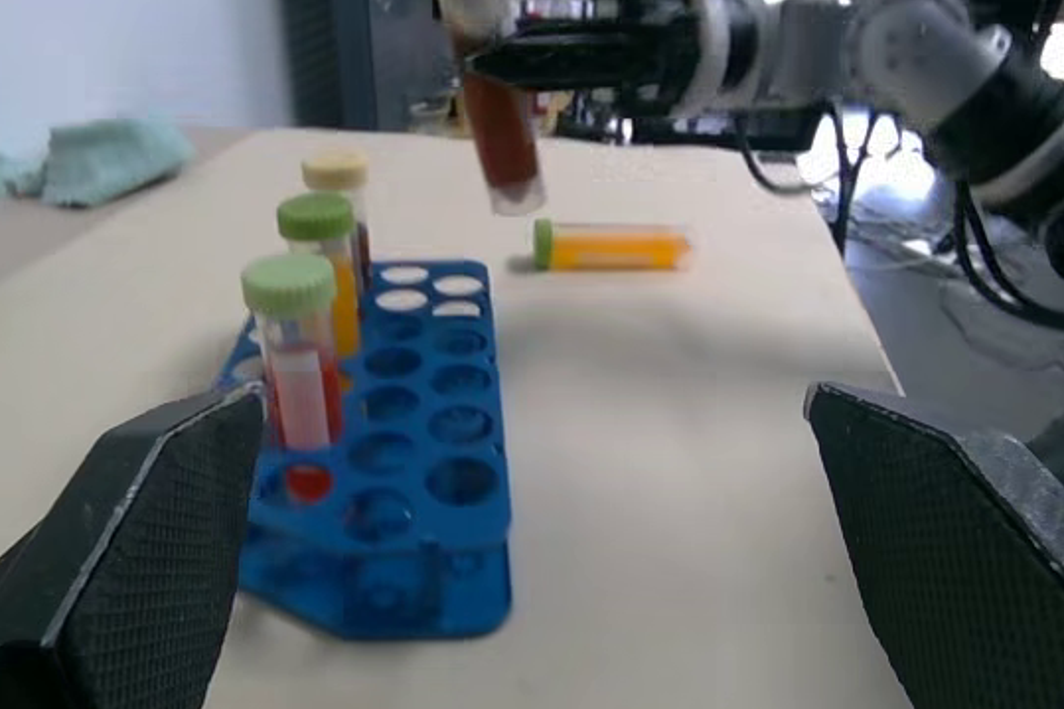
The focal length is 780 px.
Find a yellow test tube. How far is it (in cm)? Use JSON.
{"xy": [563, 245], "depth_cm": 55.2}
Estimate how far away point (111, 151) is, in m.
0.73
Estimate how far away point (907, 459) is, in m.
0.08
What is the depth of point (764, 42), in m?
0.37
